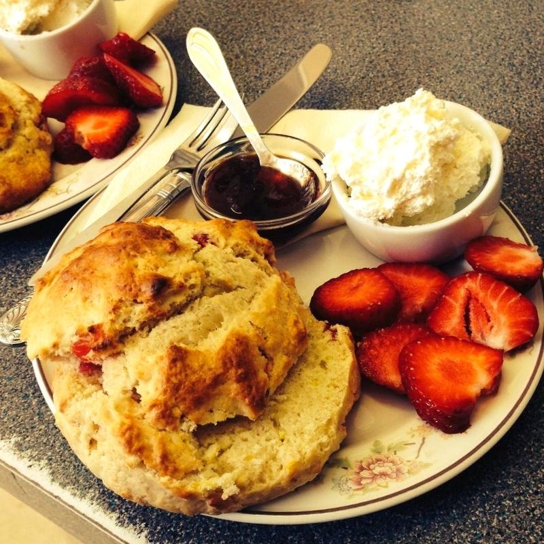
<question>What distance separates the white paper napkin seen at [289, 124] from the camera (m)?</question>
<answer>0.450</answer>
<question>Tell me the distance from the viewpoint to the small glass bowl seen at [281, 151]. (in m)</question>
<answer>0.434</answer>
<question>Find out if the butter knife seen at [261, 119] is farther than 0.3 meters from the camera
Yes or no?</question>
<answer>yes</answer>
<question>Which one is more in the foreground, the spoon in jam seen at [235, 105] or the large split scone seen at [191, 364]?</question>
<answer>large split scone</answer>
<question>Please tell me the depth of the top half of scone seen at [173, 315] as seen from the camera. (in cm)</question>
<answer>34.7</answer>
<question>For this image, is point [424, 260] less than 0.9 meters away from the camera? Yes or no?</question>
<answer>yes</answer>
